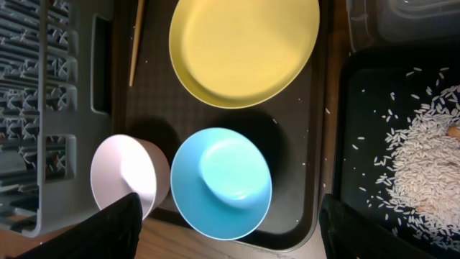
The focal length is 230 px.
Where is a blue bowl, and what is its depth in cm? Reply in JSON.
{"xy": [221, 180], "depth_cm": 29.8}
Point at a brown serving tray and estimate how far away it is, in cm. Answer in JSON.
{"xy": [159, 114], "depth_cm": 34.0}
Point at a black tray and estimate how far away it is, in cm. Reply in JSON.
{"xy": [376, 68], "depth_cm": 23.5}
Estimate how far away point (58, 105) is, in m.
0.31
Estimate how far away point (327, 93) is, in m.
0.25
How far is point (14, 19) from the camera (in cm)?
41.9
